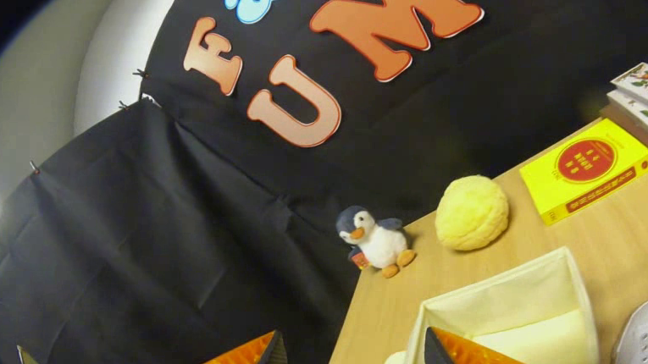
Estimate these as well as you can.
Input: distance camera the yellow book at (586,168)
Output: 13 in.
Input: distance camera the toy penguin at (376,240)
Output: 25 in.
Input: distance camera the yellow round plush at (472,213)
Output: 18 in.
